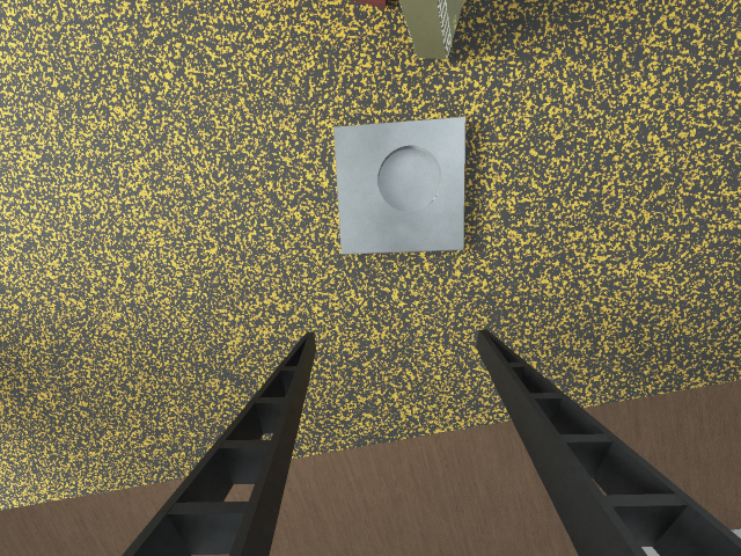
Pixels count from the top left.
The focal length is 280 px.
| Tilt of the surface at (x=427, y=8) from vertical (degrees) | 0 |
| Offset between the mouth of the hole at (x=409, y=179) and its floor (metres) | 0.006 |
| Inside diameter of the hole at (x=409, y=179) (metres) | 0.037 |
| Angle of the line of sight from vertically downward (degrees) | 11 |
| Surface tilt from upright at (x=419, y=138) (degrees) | 90 |
